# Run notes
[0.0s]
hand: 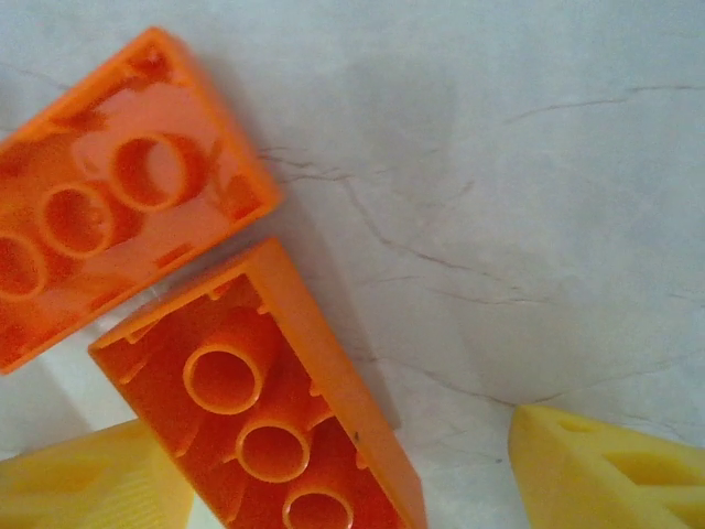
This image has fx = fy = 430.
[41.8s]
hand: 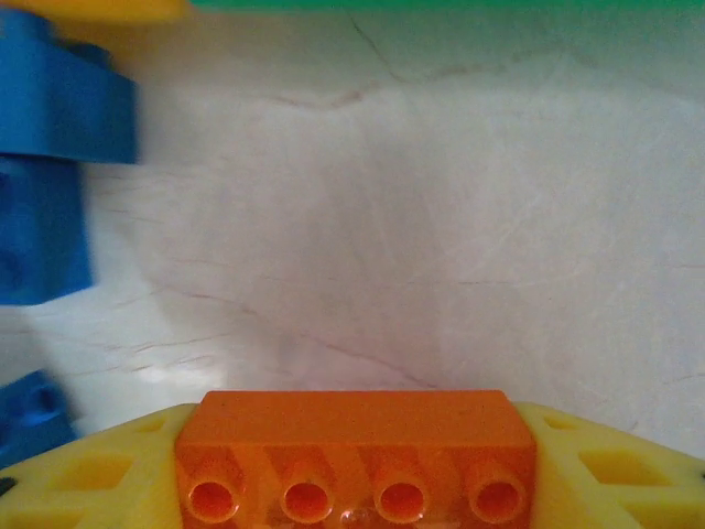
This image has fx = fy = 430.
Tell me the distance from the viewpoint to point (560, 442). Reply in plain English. About 7.2 centimeters from the camera.
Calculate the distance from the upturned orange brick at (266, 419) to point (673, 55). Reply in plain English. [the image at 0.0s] Close to 9.2 centimeters.
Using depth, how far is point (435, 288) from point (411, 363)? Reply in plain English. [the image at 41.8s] Close to 2.0 centimeters.
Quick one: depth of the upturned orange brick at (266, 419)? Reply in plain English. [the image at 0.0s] I'd estimate 7.2 centimeters.
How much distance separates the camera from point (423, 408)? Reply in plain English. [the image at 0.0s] That's 9.5 centimeters.
